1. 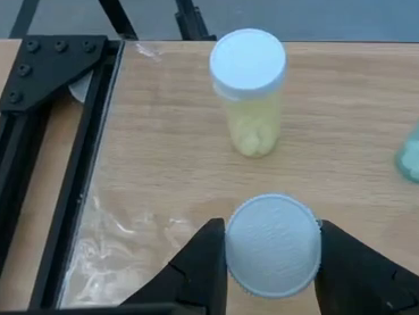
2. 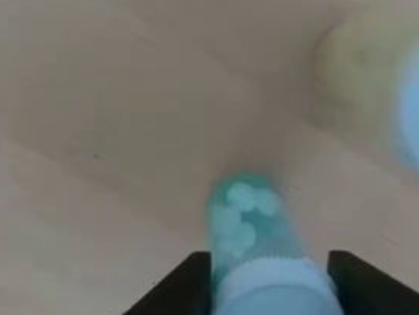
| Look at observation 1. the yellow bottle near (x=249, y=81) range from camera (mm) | 126 |
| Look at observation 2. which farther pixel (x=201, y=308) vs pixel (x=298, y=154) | pixel (x=298, y=154) |
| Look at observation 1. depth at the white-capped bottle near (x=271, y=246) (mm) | 97 |
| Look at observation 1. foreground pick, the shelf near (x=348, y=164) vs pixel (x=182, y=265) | pixel (x=182, y=265) |
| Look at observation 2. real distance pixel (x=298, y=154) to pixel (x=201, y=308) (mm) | 71 |
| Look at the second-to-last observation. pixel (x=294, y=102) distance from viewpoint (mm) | 189 |
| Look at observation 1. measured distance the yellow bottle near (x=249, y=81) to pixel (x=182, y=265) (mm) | 72 |
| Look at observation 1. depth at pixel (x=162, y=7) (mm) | 1459 |
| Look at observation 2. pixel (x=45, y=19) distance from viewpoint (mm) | 129 |
